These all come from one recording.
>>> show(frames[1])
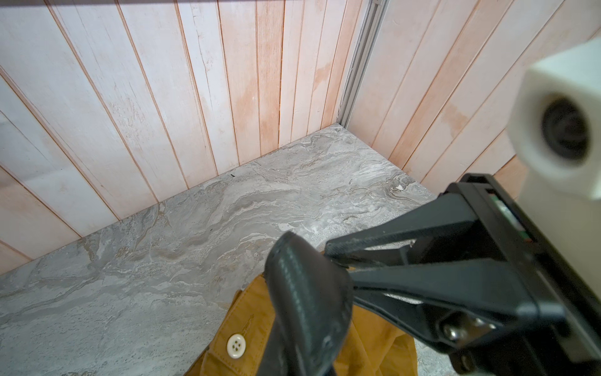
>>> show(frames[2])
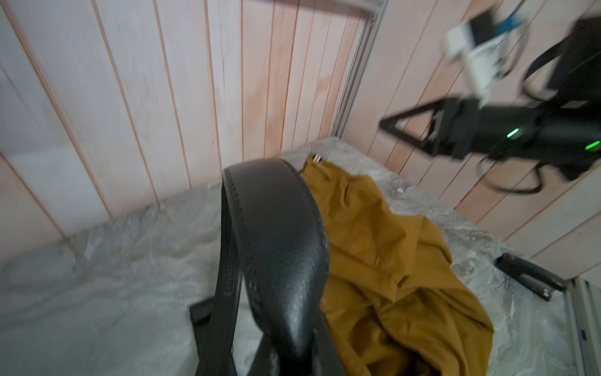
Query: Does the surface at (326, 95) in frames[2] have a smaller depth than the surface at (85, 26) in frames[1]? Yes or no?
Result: no
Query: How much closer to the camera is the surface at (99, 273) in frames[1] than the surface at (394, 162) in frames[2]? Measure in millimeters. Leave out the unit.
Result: 328
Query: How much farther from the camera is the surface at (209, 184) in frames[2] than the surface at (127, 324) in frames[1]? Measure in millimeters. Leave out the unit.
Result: 151
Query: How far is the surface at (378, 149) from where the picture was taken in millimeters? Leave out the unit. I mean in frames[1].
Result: 707
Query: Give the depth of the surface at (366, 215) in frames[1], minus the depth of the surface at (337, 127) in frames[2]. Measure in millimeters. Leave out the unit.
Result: -239
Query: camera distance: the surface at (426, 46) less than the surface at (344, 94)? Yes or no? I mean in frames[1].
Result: yes
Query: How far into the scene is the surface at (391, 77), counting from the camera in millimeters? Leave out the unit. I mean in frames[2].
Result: 620
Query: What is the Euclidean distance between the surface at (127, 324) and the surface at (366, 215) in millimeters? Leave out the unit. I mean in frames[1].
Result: 501
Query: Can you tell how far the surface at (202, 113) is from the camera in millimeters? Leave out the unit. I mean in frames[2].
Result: 399
